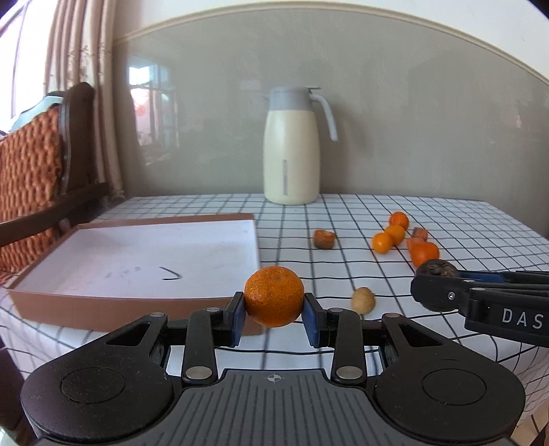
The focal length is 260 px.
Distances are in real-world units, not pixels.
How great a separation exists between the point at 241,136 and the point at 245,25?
0.340 m

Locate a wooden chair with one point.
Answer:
(34, 165)

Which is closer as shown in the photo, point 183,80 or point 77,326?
point 77,326

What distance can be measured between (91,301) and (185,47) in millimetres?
720

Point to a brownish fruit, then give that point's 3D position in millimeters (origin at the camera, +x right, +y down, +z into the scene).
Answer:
(323,238), at (74, 3, 379)

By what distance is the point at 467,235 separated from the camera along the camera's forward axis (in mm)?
413

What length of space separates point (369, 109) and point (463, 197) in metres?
0.419

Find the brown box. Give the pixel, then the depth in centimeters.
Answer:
(137, 268), 33.1 centimeters

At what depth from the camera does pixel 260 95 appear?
0.615m

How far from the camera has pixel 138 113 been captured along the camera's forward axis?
0.648 m

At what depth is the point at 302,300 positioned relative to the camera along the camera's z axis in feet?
0.462

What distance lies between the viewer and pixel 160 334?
0.080 m

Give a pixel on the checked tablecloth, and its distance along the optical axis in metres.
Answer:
(343, 213), 0.533 metres

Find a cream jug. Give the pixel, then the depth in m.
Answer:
[292,148], 0.531 m

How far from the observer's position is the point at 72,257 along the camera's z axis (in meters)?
0.338

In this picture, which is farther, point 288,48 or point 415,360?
point 288,48

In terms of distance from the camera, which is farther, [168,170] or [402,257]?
[168,170]

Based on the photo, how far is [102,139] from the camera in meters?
0.635

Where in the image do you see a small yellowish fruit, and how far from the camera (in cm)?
(362, 299), 23.7 cm

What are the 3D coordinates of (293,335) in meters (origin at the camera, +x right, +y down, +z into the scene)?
(0.018, 0.091, 0.225)

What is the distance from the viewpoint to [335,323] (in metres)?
0.099

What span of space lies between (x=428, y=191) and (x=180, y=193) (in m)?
0.755

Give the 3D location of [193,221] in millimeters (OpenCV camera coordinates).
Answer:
(-127, -25, 392)
